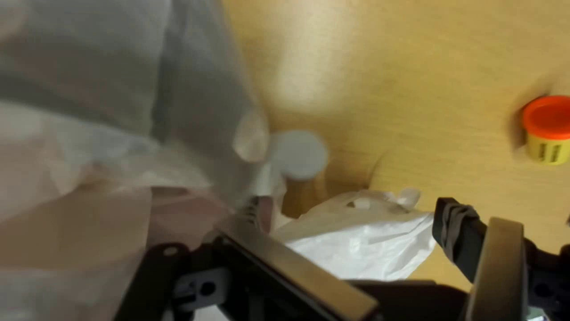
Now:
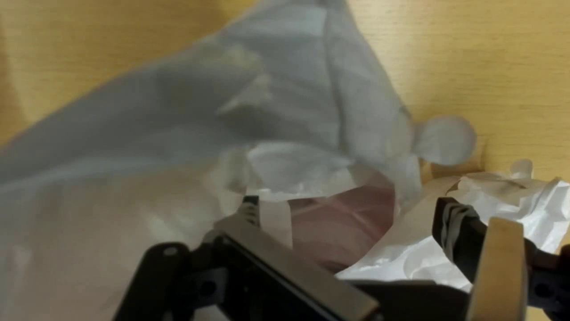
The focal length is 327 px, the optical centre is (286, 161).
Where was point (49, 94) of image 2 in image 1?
out of view
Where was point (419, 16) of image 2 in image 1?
[321, 26]
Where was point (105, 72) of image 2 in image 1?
out of view
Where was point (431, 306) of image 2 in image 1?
on the gripper
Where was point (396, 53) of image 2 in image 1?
[293, 57]
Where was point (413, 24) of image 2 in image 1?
[314, 33]
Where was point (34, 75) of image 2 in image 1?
out of view
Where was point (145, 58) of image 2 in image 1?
out of view
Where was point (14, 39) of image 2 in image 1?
out of view
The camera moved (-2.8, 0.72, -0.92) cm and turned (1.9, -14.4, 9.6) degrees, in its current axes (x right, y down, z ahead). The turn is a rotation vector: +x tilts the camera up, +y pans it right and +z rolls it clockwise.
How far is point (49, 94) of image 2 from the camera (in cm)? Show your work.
In image 1: out of view, so can't triangulate
Estimated depth ≈ 21.3 cm
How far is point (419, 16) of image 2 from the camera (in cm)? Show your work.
In image 1: (321, 26)
Lens distortion: small
Without the rotation = (321, 26) rotated by (-1.9, 14.4, -9.6) degrees = (383, 21)
Parallax in x = 383 - 419 = -36 px
Pixels from centre = 383 - 286 = 97 px
Depth = (focal length · move right - pixels from centre · move ahead) / parallax = (327 · (-2.8) - 97 · (-0.92)) / (-36) = (-915.6 - (-89.24)) / (-36) = -826.36 / (-36) = 23.0 cm
